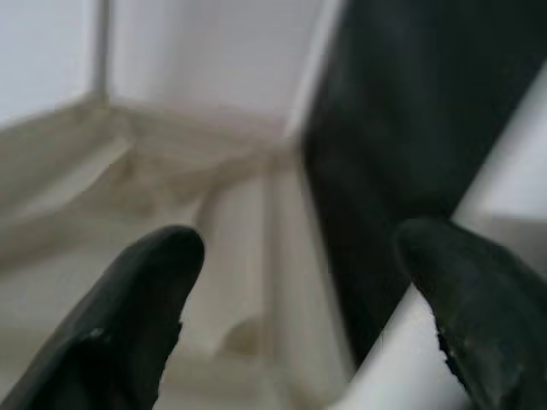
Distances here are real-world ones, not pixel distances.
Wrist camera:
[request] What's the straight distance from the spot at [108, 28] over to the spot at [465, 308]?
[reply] 61 cm
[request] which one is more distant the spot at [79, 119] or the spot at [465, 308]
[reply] the spot at [79, 119]
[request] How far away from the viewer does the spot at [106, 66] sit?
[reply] 55 cm
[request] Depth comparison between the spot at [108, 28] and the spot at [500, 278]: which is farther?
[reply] the spot at [108, 28]
